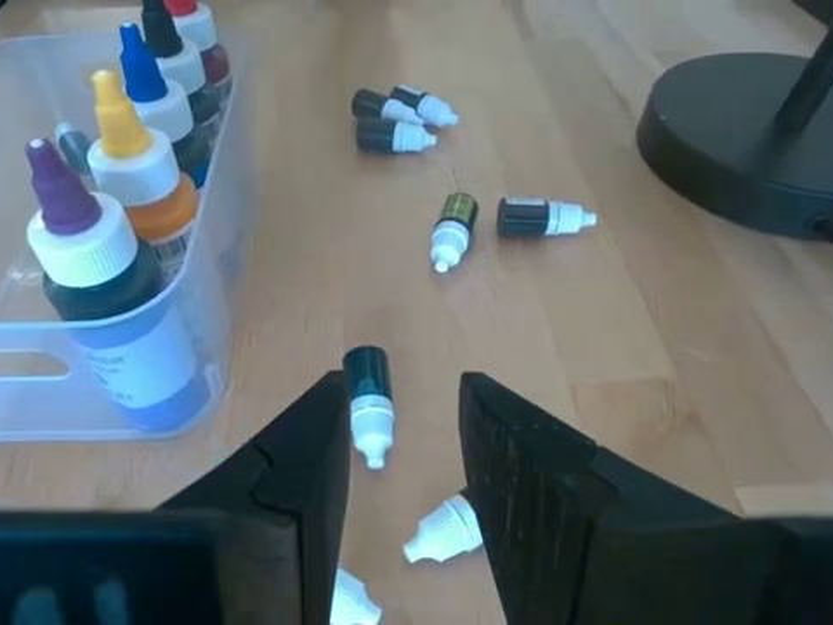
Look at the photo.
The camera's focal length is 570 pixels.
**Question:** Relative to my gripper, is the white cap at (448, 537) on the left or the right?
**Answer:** Right, judging by the image.

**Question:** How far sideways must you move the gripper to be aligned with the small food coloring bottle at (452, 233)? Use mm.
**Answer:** Estimate: 36 mm to the right.

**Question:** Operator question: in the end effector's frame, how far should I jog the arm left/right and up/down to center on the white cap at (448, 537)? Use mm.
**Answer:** The gripper should go 20 mm to the right and 76 mm down.

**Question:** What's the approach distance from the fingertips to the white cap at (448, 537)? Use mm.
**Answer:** 50 mm along the approach axis.

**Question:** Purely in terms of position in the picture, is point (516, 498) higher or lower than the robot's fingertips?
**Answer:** Point (516, 498) is lower in the picture.

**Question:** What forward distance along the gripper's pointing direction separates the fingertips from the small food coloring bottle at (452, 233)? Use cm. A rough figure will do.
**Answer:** About 18 cm.

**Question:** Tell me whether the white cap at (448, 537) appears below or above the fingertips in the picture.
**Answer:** In the picture, the white cap at (448, 537) is below the fingertips.

